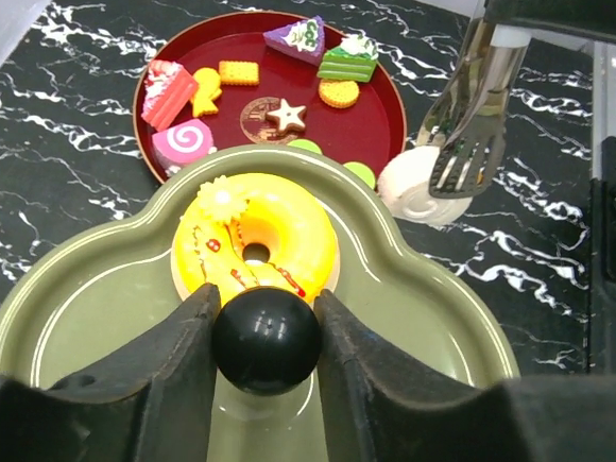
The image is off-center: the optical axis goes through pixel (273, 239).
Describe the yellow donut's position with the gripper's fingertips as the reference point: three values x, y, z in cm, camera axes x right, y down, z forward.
[-0.6, -3.0, 3.3]
